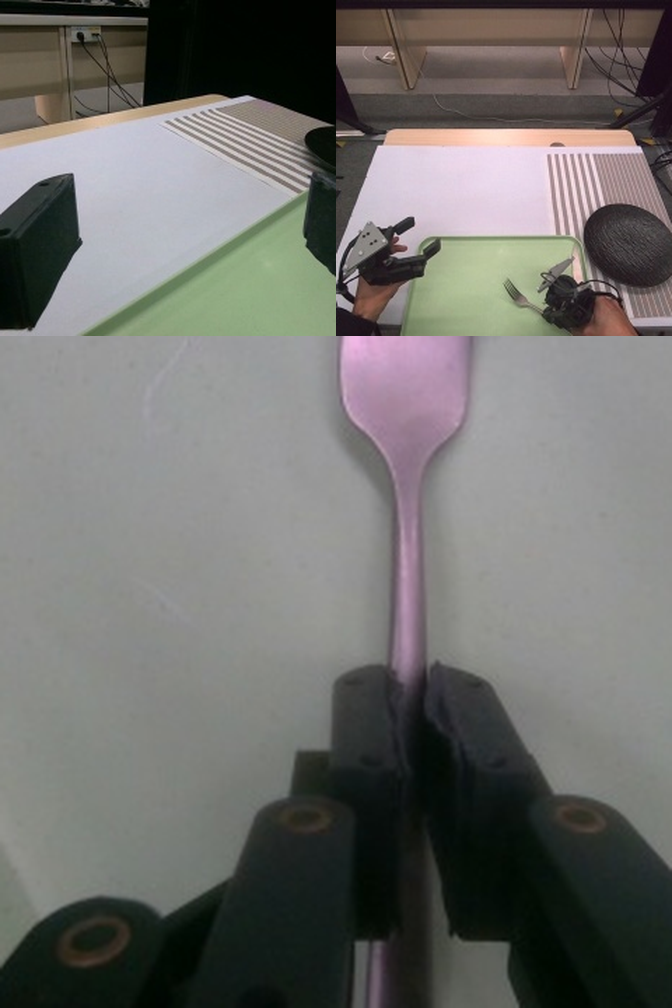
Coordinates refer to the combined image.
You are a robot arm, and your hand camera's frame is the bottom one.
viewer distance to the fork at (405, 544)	0.114 m
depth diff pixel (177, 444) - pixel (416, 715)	0.032 m
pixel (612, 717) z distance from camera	0.109 m
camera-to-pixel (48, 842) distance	0.129 m
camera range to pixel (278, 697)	0.120 m
